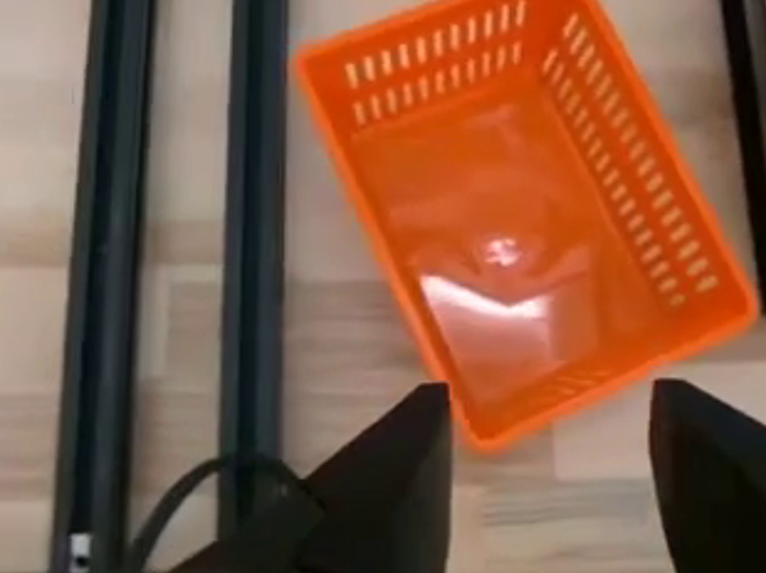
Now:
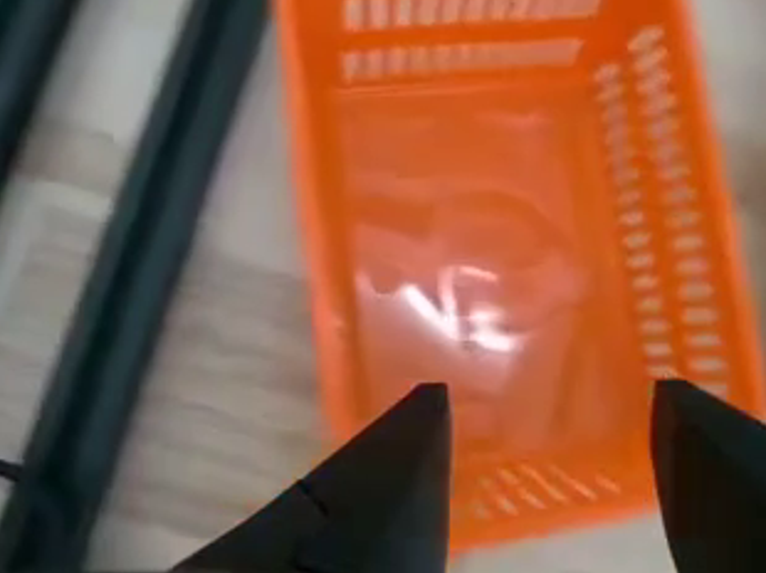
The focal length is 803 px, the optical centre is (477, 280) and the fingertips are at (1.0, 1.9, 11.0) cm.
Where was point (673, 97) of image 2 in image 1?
[601, 63]
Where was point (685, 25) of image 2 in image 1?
[593, 8]
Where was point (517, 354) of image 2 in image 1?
[553, 294]
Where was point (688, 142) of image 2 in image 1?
[622, 92]
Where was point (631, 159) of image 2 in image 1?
[587, 118]
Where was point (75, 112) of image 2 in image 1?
[173, 209]
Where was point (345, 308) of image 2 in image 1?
[417, 297]
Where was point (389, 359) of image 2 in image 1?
[457, 327]
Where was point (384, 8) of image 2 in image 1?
[373, 65]
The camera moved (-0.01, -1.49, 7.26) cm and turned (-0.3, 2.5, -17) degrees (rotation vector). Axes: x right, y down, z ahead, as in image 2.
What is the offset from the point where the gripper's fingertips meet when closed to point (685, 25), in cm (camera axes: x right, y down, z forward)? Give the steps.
In image 1: (593, 8)
Lens distortion: small
Corrected for the turn = (593, 8) rotated by (0.3, -2.5, 17) degrees = (633, 46)
Parallax in x = 633 − 685 = -52 px
Pixels from centre = 633 − 477 = 156 px
Depth = (focal length × move right − pixels from centre × move ahead) / parallax = (803 × (-0.01) − 156 × 7.26) / (-52) = (-8.03 − 1132.56) / (-52) = -1140.59 / (-52) = 21.9 cm
Right of the camera = (x − centre x) × depth / focal length = (685 − 477) × 21.9 / 803 = 5.7 cm
Down from the camera = (y − centre y) × depth / focal length = (25 − 280) × 21.9 / 803 = -7.0 cm
From the fingertips = (right, down, depth) − fingertips = (5.7, -7.0, 21.9) − (1.0, 1.9, 11.0) = (4.7, -8.9, 10.9) cm
Would the fingertips close on that exact spot? no
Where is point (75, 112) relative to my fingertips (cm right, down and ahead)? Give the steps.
In image 1: (173, 209)
Lens distortion: small
Corrected for the turn = (173, 209) rotated by (0.3, -2.5, 17) degrees = (168, 111)
Parallax in x = 168 − 75 = 93 px
Pixels from centre = 168 − 477 = -309 px
Depth = (focal length × move right − pixels from centre × move ahead) / parallax = (803 × (-0.01) − (-309) × 7.26) / 93 = (-8.03 − (-2243.34)) / 93 = 2235.31 / 93 = 24.0 cm
Right of the camera = (x − centre x) × depth / focal length = (75 − 477) × 24.0 / 803 = -12.0 cm
Down from the camera = (y − centre y) × depth / focal length = (112 − 280) × 24.0 / 803 = -5.0 cm
From the fingertips = (right, down, depth) − fingertips = (-12.0, -5.0, 24.0) − (1.0, 1.9, 11.0) = (-13.0, -6.9, 13.0) cm
Would the fingertips close on that exact spot? no
